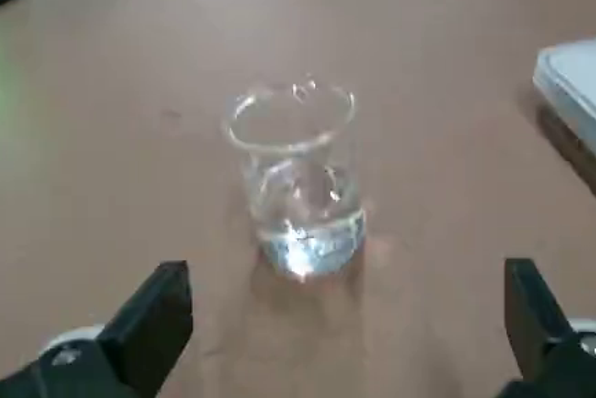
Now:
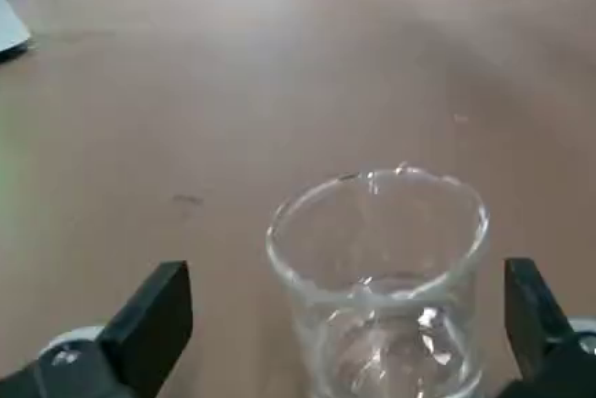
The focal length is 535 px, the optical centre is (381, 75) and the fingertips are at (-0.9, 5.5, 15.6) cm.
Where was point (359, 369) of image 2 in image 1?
[286, 209]
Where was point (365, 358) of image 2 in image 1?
[290, 202]
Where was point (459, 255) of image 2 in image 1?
[341, 122]
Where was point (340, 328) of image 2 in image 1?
[276, 185]
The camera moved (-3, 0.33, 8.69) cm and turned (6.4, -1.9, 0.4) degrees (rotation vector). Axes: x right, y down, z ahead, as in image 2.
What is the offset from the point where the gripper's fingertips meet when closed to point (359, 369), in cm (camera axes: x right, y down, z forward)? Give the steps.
Same point in image 1: (286, 209)
Lens distortion: small
Corrected for the turn = (286, 209) rotated by (-6.4, 1.9, -0.4) degrees = (302, 274)
Shift in y = 274 - 369 = -95 px
Pixels from centre = 274 - 75 = 199 px
Depth = (focal length · move down - pixels from centre · move ahead) / shift = (535 · 0.33 - 199 · 8.69) / (-95) = (176.55 - 1729.31) / (-95) = -1552.76 / (-95) = 16.3 cm
Right of the camera = (x - centre x) · depth / focal length = (359 - 381) · 16.3 / 535 = -0.7 cm
Down from the camera = (y - centre y) · depth / focal length = (369 - 75) · 16.3 / 535 = 9.0 cm
From the fingertips = (right, down, depth) - fingertips = (-0.7, 9.0, 16.3) - (-0.9, 5.5, 15.6) = (0.2, 3.5, 0.7) cm
Is that point where the fingertips would close? no
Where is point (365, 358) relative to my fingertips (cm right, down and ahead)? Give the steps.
Same point in image 1: (290, 202)
Lens distortion: small
Corrected for the turn = (290, 202) rotated by (-6.4, 1.9, -0.4) degrees = (307, 267)
Shift in y = 267 - 358 = -91 px
Pixels from centre = 267 - 75 = 192 px
Depth = (focal length · move down - pixels from centre · move ahead) / shift = (535 · 0.33 - 192 · 8.69) / (-91) = (176.55 - 1668.48) / (-91) = -1491.93 / (-91) = 16.4 cm
Right of the camera = (x - centre x) · depth / focal length = (365 - 381) · 16.4 / 535 = -0.5 cm
Down from the camera = (y - centre y) · depth / focal length = (358 - 75) · 16.4 / 535 = 8.7 cm
From the fingertips = (right, down, depth) - fingertips = (-0.5, 8.7, 16.4) - (-0.9, 5.5, 15.6) = (0.4, 3.2, 0.8) cm
Is that point where the fingertips would close? no
